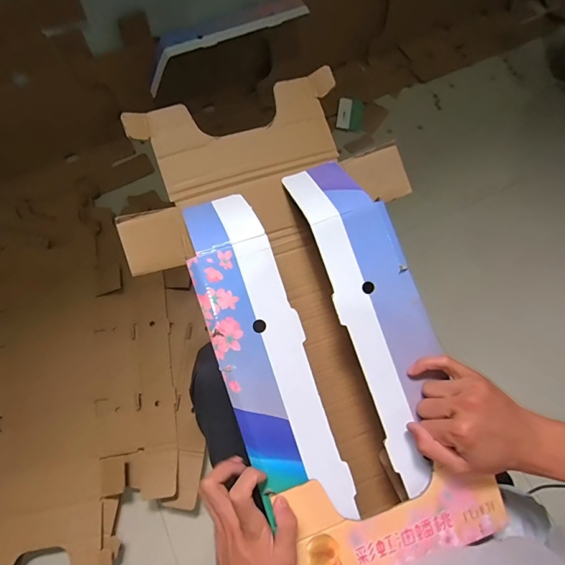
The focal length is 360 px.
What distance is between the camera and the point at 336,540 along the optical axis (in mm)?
375

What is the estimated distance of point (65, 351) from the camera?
35.69 inches

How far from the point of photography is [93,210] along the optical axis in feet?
3.379

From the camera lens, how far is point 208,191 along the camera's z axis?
1.600 ft

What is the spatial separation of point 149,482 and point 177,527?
122 mm

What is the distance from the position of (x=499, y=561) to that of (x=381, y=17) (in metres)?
1.439

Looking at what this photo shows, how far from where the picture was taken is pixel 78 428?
32.35 inches

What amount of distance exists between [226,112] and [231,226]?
0.989 m

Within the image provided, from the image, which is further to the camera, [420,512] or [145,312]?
[145,312]

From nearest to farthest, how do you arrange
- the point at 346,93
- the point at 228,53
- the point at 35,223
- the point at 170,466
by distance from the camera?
1. the point at 170,466
2. the point at 35,223
3. the point at 228,53
4. the point at 346,93

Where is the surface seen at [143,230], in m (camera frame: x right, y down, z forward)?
(-0.175, -0.065, 0.448)

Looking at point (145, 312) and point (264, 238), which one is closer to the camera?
point (264, 238)

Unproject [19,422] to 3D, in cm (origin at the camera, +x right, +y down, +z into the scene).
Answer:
(-63.9, 34.0, 83.3)

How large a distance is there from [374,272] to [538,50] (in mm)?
1559

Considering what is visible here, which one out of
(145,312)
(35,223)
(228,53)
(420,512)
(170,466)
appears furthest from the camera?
(228,53)

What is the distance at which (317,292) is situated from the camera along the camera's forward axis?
497 mm

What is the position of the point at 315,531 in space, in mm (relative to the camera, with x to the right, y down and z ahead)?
(34, 260, 373)

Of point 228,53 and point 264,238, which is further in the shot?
point 228,53

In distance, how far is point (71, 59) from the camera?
0.942m

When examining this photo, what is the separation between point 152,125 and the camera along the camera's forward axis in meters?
0.488

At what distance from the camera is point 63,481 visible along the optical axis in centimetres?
78.2

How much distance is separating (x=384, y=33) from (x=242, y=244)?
124.7cm

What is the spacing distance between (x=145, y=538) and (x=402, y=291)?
31.42 inches
